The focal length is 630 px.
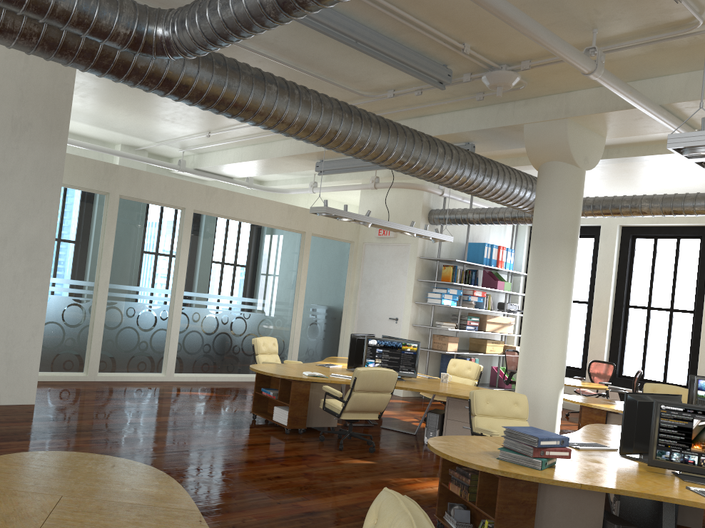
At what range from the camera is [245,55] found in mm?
7233

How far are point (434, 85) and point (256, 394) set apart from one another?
4.51m

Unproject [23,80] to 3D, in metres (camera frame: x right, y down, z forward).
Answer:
(-3.93, -2.23, 7.06)

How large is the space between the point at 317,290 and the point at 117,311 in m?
4.64

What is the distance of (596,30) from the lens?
6.23 m

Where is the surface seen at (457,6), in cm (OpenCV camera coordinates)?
(89, -226, 585)

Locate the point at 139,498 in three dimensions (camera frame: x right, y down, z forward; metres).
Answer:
(-0.98, 1.10, 2.81)

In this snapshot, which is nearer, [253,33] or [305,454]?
[253,33]

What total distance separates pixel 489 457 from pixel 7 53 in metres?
6.68

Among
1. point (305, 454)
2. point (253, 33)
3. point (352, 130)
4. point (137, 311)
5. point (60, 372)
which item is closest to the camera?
point (253, 33)

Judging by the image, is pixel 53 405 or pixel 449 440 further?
pixel 53 405

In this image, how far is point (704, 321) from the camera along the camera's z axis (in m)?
13.3

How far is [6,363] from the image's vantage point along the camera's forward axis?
7.03 m

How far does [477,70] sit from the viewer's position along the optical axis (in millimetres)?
7371

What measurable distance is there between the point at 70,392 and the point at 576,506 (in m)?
6.45

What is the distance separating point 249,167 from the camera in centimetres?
1237

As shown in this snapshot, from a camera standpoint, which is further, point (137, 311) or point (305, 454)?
point (137, 311)

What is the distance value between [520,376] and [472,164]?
8.70 ft

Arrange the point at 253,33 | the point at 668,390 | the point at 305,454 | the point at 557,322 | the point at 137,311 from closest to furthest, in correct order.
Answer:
the point at 253,33 → the point at 305,454 → the point at 557,322 → the point at 137,311 → the point at 668,390

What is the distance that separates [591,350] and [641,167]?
461cm

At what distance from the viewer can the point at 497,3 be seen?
494 cm

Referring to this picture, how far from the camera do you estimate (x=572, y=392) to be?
1463 cm

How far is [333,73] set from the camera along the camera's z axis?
7665 millimetres
